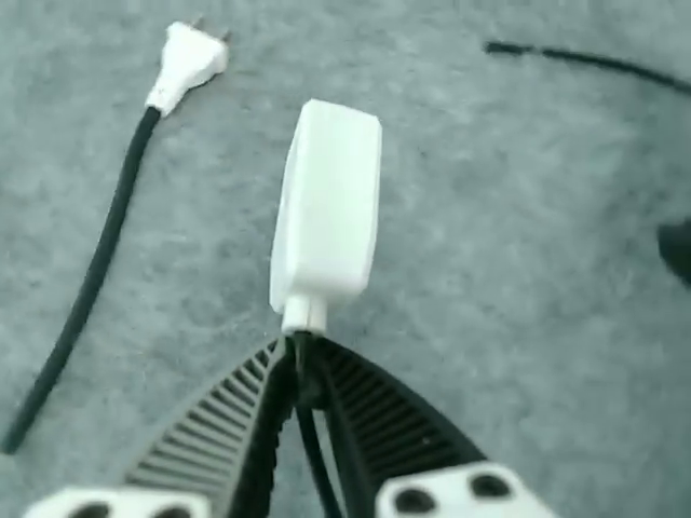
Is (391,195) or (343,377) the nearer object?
(343,377)

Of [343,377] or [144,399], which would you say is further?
[144,399]

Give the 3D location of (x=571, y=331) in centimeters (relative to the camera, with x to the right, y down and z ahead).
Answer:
(9.9, 3.2, 20.7)

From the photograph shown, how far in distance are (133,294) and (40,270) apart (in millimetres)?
33

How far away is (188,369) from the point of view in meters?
0.173

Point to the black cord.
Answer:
[311, 452]

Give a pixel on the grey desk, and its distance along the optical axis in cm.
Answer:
(518,323), 20.2 cm

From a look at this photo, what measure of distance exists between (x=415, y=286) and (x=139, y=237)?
0.343ft

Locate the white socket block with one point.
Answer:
(327, 206)

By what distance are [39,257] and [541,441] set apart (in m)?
0.203

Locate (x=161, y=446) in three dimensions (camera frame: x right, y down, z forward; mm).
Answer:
(-31, 34, 87)

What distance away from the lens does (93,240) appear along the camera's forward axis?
0.571 feet

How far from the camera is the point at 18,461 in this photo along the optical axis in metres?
0.160

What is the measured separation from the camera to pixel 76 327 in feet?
0.548

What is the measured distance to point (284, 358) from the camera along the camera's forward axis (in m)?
0.113

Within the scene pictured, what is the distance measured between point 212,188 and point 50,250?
0.060 meters

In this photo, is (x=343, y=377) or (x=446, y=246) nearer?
(x=343, y=377)

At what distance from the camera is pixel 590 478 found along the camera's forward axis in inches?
7.98

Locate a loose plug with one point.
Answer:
(190, 62)

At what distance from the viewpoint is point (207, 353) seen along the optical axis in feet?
0.575

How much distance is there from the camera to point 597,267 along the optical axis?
0.212 meters
